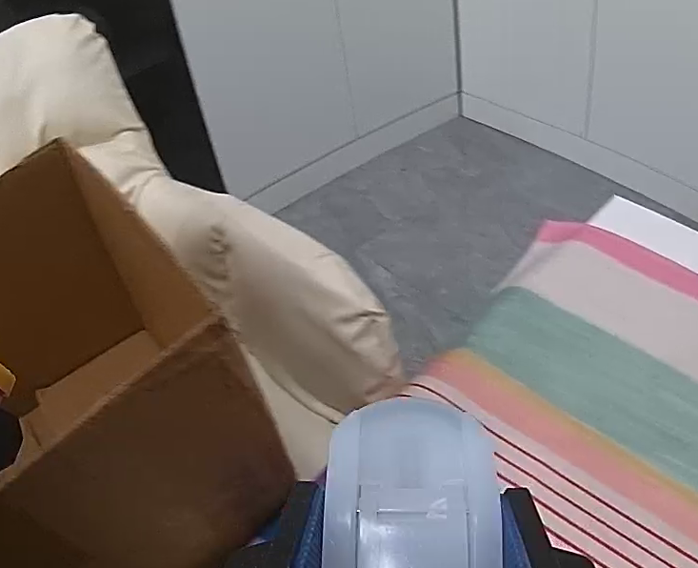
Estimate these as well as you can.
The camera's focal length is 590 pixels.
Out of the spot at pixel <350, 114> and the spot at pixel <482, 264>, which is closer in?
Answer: the spot at pixel <482, 264>
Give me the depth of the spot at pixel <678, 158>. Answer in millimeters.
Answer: 1128mm
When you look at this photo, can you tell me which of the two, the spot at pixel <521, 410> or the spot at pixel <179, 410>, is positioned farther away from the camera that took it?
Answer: the spot at pixel <521, 410>
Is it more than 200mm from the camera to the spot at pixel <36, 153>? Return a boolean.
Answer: true
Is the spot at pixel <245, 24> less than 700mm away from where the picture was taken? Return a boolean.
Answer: false
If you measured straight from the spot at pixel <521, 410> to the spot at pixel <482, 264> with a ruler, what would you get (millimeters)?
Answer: 815mm
